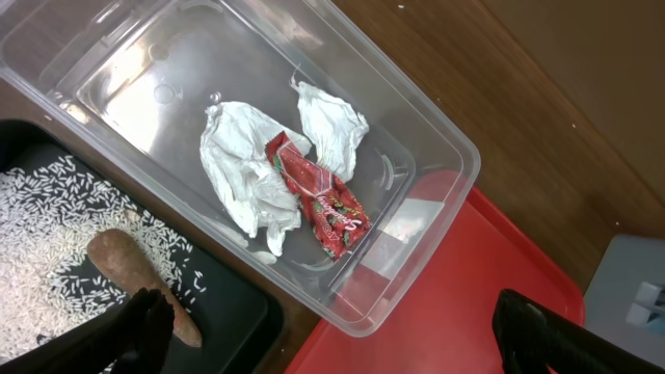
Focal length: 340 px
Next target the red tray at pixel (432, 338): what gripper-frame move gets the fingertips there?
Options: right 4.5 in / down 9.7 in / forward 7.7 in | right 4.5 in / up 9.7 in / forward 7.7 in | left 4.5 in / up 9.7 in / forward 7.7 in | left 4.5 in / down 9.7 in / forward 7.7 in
right 4.5 in / down 9.7 in / forward 7.7 in
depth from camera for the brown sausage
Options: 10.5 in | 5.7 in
10.5 in
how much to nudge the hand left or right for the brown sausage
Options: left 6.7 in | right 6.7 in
left 6.7 in
